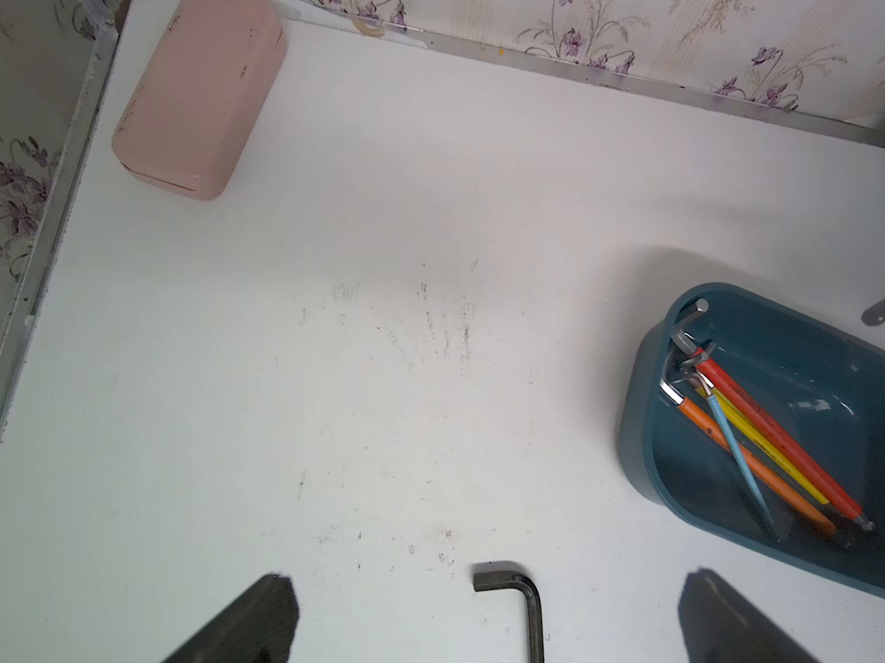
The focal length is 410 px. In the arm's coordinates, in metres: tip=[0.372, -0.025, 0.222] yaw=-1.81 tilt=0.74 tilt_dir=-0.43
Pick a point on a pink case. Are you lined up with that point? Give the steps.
Pink case: at (198, 95)
Spot straight below the gripper: (440, 511)
Gap right in the image ≈ -0.188 m
Gap up in the image ≈ 0.282 m
Image right, in the arm's axes = (cos(yaw), sin(yaw)) = (cos(-1.81), sin(-1.81)) = (-0.237, -0.972)
Image up, in the arm's axes = (-sin(yaw), cos(yaw)) = (0.972, -0.237)
Move = gap right × image right + gap up × image up = -0.188 × (-0.237, -0.972) + 0.282 × (0.972, -0.237) = (0.319, 0.116) m
Goal = tip + move = (0.372, -0.025) + (0.319, 0.116) = (0.691, 0.091) m
Distance to move = √(0.319² + 0.116²) = 0.339 m
Lined up (within 0.02 m)? 0.339 ≥ 0.02, so no
